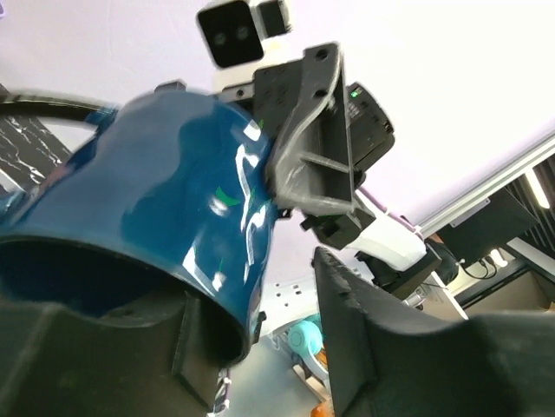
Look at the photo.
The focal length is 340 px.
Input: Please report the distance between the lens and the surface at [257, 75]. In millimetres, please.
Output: 224
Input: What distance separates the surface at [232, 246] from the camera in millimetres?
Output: 107
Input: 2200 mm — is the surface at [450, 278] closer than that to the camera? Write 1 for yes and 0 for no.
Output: 1
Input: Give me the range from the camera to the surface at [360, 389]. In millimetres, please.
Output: 77
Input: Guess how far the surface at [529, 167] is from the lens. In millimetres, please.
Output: 759
